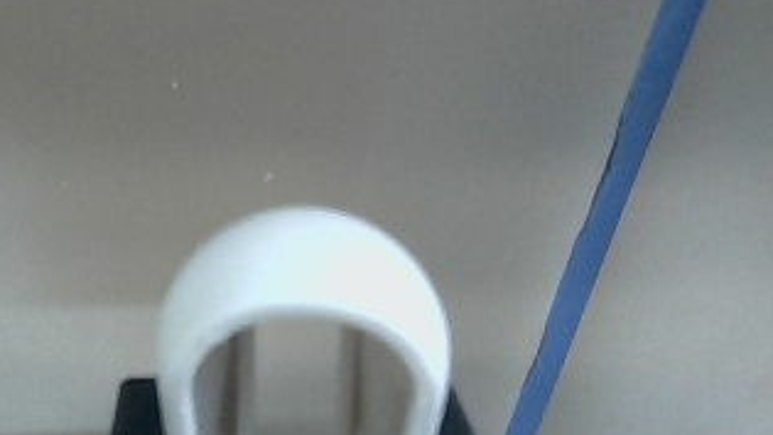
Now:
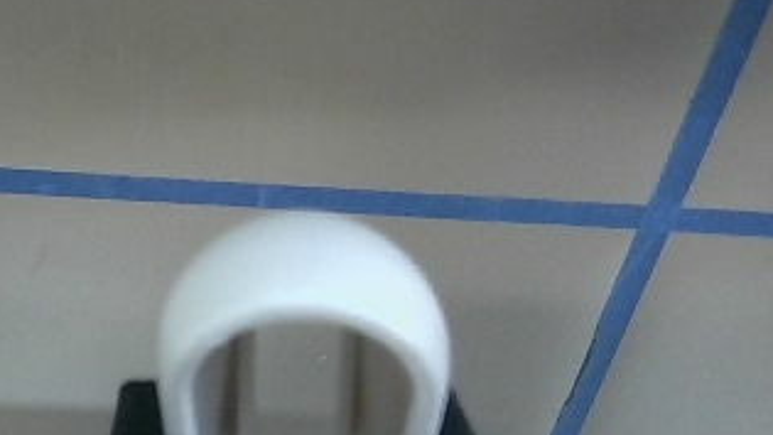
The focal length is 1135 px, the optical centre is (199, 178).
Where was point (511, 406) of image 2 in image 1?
[512, 238]
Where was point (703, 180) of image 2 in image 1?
out of view
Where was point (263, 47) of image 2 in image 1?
out of view
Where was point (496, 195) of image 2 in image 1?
out of view
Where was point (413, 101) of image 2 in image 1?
out of view
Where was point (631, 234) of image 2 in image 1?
out of view
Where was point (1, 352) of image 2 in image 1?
out of view
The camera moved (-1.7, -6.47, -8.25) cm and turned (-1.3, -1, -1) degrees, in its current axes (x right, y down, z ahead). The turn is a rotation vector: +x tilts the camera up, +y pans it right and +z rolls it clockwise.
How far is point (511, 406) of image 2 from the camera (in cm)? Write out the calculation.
Same point in image 1: (512, 238)
Lens distortion: small
With the camera's turn undone = (512, 238) rotated by (1.3, 1, 1) degrees = (532, 218)
Shift in y = 218 - 406 = -188 px
Pixels from centre = 218 - 178 = 40 px
Depth = (focal length × move down - pixels from centre × move ahead) / shift = (1135 × (-6.47) - 40 × (-8.25)) / (-188) = (-7343.45 - (-330)) / (-188) = -7013.45 / (-188) = 37.3 cm
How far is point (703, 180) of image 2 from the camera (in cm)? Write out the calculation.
Same point in image 1: out of view, so can't triangulate
Depth ≈ 31.5 cm
